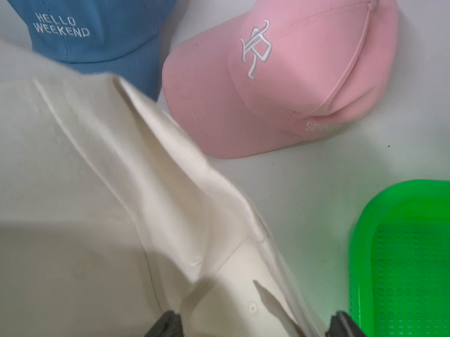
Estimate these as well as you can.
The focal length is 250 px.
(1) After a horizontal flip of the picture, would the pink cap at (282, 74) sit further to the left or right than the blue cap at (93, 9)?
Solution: left
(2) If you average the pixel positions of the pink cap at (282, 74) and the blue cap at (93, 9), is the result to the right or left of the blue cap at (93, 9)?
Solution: right
